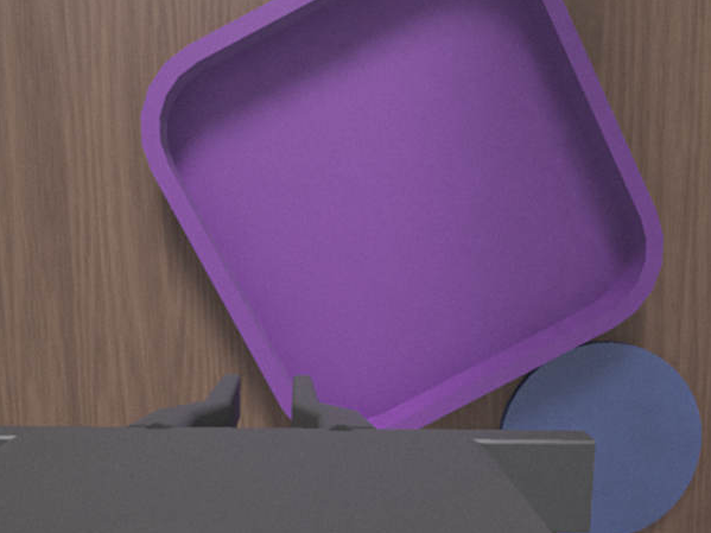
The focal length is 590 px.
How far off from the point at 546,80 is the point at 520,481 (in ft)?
0.71

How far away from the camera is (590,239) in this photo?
0.29m

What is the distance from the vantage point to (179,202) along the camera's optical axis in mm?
250

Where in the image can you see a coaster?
[624,426]

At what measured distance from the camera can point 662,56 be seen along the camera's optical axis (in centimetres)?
28.9

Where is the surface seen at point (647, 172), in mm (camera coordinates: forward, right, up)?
(294, 138, 45)

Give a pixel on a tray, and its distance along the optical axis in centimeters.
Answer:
(404,190), 27.8 centimeters

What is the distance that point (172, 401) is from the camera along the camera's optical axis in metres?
0.28

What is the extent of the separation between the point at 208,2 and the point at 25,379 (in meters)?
0.19

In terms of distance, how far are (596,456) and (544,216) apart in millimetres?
122

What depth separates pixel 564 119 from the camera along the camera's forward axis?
0.28m

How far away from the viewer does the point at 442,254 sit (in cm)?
28.3

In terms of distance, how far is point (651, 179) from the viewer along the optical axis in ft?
0.97

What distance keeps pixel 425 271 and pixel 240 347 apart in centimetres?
9.5

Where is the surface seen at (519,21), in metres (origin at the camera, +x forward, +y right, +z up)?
(0.276, 0.074, 0.111)

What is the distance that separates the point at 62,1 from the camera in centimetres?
25.4
